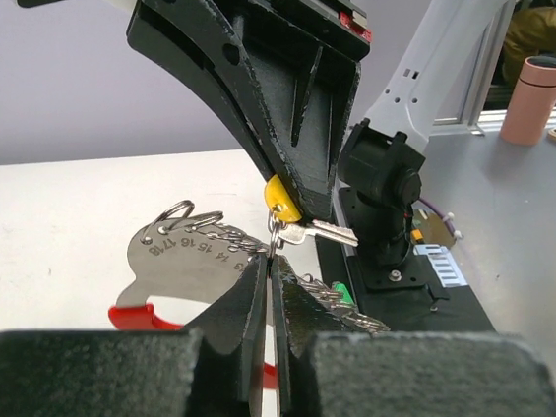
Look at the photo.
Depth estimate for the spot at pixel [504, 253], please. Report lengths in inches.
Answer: I'd say 19.0 inches.
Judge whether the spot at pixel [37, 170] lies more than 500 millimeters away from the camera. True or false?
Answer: true
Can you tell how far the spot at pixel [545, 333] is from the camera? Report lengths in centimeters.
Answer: I'd say 39.0 centimeters.
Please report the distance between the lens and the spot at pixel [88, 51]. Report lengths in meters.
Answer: Depth: 0.641 meters.
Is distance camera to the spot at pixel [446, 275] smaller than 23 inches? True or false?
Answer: true
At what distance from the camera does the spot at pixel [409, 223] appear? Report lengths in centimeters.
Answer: I'd estimate 48.7 centimeters.
